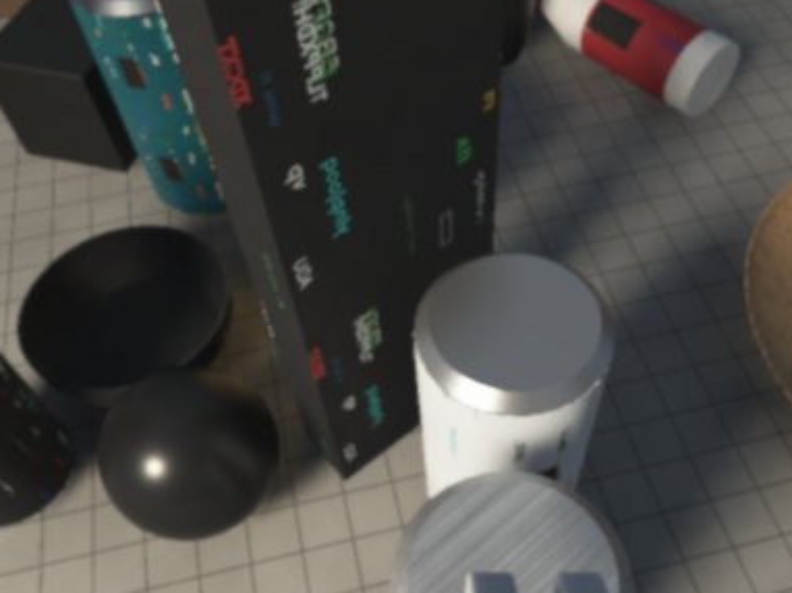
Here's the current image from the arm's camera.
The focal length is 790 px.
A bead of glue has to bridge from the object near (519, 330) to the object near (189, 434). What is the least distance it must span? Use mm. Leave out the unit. 58
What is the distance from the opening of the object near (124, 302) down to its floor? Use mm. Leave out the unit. 26
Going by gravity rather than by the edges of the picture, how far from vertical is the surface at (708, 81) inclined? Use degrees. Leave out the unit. 1
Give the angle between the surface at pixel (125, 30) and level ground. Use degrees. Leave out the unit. 90
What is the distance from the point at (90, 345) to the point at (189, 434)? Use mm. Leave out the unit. 122
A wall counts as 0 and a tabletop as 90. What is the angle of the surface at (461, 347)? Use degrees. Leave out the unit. 90
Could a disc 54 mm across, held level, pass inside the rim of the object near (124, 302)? yes
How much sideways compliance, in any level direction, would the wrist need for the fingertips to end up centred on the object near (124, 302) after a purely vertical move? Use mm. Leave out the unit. 228
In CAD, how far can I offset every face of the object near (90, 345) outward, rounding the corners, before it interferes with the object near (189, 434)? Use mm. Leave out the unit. 5
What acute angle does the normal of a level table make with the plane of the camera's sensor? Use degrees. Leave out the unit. 52
